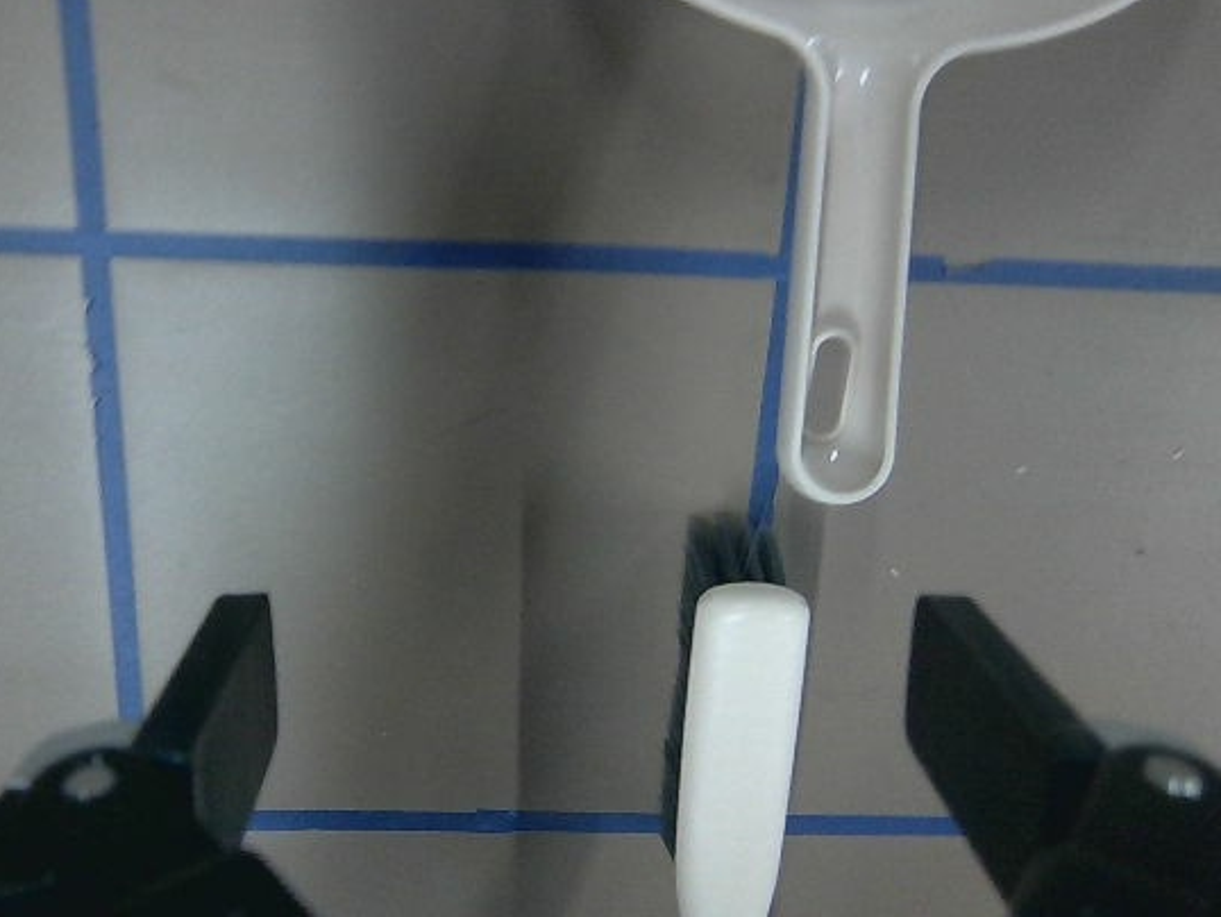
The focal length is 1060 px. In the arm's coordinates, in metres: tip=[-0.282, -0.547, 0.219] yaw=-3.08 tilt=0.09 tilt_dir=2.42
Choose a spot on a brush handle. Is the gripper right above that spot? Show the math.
Brush handle: at (750, 634)
Spot straight below the gripper: (520, 312)
Gap right in the picture: about 0.070 m
Gap up in the picture: about -0.098 m
Picture right, in the arm's axes = (cos(yaw), sin(yaw)) = (cos(-3.08), sin(-3.08)) = (-0.998, -0.062)
Picture up, in the arm's axes = (-sin(yaw), cos(yaw)) = (0.062, -0.998)
Move = gap right * picture right + gap up * picture up = 0.070 * (-0.998, -0.062) + (-0.098) * (0.062, -0.998) = (-0.076, 0.093) m
New position = tip + move = (-0.282, -0.547) + (-0.076, 0.093) = (-0.358, -0.454) m
Length of the move = sqrt((-0.076)^2 + 0.093^2) = 0.120 m
Lined up (within 0.02 m)? 0.120 >= 0.02, so no
